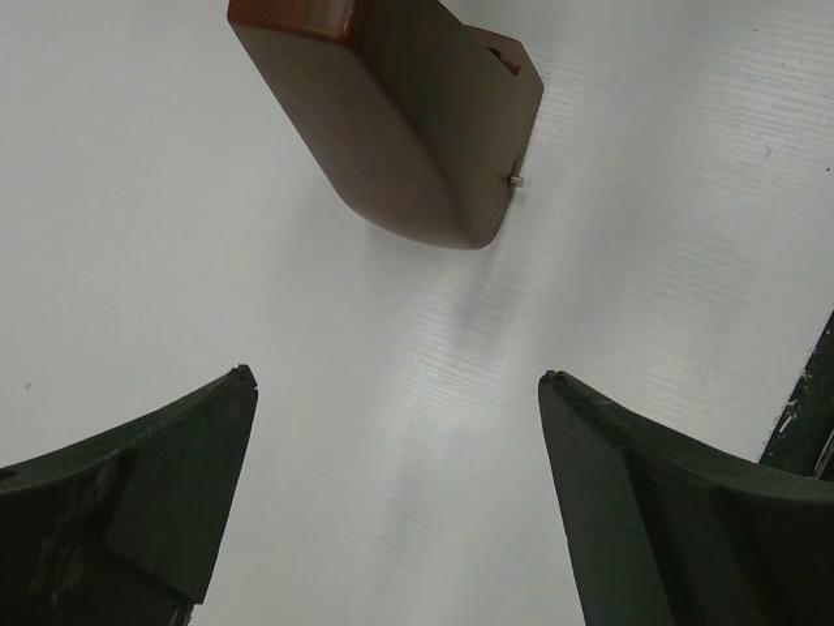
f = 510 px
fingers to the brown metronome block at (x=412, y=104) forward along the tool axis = 7.0 cm
